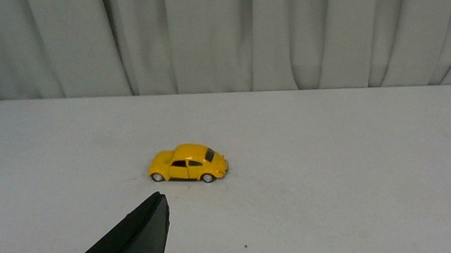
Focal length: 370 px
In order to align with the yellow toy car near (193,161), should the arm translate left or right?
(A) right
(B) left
B
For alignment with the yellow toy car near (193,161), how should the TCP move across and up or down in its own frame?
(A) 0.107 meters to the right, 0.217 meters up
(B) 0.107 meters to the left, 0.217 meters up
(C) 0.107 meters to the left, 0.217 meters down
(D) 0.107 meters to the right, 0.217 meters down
C
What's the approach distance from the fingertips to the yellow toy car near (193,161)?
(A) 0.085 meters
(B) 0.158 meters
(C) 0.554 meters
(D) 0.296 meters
D
